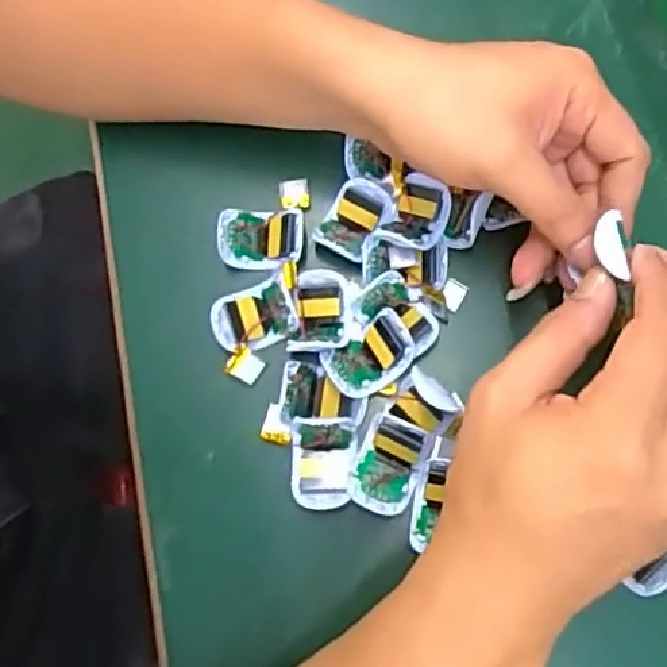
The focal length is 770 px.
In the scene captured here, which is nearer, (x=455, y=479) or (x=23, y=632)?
(x=455, y=479)

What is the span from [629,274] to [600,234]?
0.020 meters

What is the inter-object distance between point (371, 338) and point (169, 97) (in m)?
0.152

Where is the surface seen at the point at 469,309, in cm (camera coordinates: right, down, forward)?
(7.0, -1.3, 38.7)

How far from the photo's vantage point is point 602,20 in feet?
1.338

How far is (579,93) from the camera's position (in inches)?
11.67

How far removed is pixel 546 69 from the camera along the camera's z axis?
296mm

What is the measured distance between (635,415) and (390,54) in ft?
0.569

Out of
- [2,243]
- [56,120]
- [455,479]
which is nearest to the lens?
[455,479]

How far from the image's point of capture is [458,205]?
1.281 feet

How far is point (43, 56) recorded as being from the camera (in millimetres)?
367

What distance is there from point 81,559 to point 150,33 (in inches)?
14.61

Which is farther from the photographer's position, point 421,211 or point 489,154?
point 421,211

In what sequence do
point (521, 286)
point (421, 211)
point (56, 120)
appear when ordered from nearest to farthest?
point (521, 286) → point (421, 211) → point (56, 120)

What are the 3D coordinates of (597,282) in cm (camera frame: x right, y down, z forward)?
(10.3, -2.0, 28.8)

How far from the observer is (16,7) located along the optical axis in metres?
0.360

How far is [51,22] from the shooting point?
1.176ft

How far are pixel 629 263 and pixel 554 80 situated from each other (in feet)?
0.267

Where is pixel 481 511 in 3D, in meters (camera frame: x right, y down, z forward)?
(0.053, 0.060, 0.275)

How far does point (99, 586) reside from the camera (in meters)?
0.572

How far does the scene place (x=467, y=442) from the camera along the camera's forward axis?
28.9 centimetres

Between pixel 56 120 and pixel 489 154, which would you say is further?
pixel 56 120

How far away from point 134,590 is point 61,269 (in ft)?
0.728
